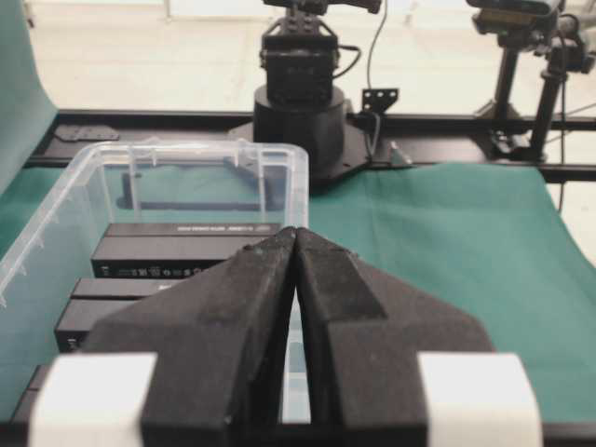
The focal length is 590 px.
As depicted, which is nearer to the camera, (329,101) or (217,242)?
(217,242)

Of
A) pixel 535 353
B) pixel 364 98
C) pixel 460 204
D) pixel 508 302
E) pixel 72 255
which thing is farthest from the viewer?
pixel 364 98

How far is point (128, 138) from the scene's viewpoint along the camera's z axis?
858 mm

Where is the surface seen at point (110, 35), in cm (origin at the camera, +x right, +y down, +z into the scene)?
(-100.2, -103.9, 333.6)

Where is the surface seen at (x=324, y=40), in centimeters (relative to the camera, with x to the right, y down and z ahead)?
(4.5, -21.9, 72.4)

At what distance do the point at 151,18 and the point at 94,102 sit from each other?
1307mm

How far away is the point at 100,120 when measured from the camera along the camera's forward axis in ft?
2.96

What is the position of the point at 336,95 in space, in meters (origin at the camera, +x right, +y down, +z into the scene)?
(0.063, -0.160, 0.764)

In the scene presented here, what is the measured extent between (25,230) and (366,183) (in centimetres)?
44.6

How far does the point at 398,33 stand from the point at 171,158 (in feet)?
10.00

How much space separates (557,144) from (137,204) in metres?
0.63

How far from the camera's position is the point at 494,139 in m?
0.85

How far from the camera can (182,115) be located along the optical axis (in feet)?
2.92

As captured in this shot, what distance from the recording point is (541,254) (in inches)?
24.62

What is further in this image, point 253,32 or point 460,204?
point 253,32

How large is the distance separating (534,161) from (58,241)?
2.060 feet

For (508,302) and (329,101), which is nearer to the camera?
(508,302)

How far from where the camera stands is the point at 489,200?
71.1 centimetres

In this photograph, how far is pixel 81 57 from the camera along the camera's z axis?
304.2 centimetres

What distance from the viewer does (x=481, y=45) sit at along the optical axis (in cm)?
316.0

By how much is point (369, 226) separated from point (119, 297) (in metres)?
0.33

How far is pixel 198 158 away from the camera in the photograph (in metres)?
0.50

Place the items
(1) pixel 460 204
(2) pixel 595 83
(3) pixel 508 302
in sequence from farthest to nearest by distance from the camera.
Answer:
1. (2) pixel 595 83
2. (1) pixel 460 204
3. (3) pixel 508 302
